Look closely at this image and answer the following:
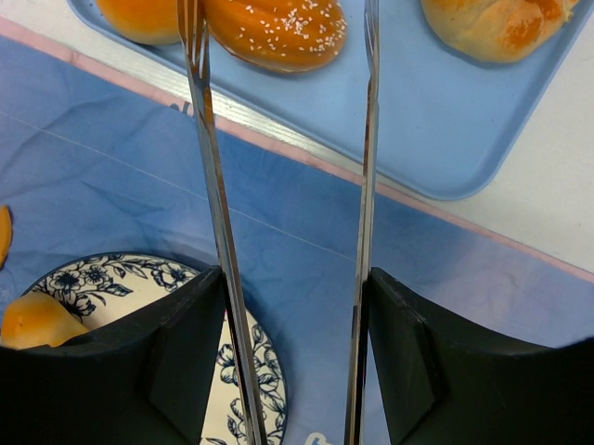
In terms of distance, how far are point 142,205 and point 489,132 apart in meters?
0.241

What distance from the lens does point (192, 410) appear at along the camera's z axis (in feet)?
0.333

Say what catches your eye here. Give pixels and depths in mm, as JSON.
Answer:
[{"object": "sesame bread", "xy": [278, 28], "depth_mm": 191}, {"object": "blue tray", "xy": [418, 120], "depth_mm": 239}]

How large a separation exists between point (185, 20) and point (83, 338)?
0.202 m

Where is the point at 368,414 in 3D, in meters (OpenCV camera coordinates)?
(0.056, 0.146, 0.272)

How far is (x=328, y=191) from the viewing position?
24.9 centimetres

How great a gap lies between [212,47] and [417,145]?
15.0 centimetres

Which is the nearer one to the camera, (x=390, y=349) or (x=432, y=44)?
(x=390, y=349)

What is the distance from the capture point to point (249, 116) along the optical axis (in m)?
0.246

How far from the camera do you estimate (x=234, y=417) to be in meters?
0.273

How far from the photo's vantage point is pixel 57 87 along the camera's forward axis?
0.249m

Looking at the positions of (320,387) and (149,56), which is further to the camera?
(320,387)

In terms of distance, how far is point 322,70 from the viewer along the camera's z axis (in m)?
0.238

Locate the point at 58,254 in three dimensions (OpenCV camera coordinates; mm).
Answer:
(-173, 25, 266)

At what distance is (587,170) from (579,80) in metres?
0.058

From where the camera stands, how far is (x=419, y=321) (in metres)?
0.086

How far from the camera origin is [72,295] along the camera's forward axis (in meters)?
0.262

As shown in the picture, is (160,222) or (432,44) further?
(160,222)
